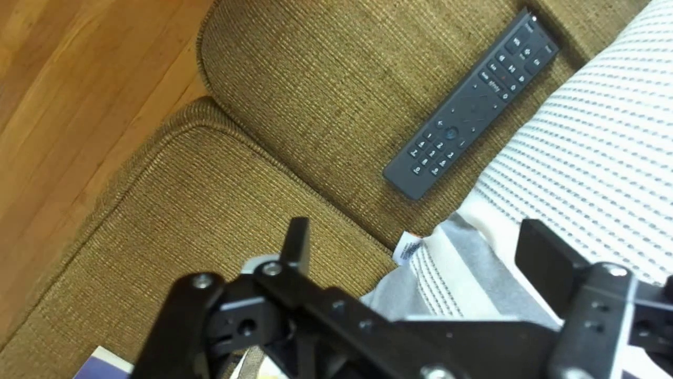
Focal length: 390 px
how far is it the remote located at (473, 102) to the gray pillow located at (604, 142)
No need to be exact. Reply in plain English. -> A string stretched from the remote located at (473, 102) to the gray pillow located at (604, 142) would measure 104 mm.
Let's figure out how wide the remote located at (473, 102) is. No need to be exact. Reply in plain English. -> For the remote located at (473, 102), the width is 43 mm.
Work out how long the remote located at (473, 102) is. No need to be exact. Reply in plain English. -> The actual length of the remote located at (473, 102) is close to 176 mm.
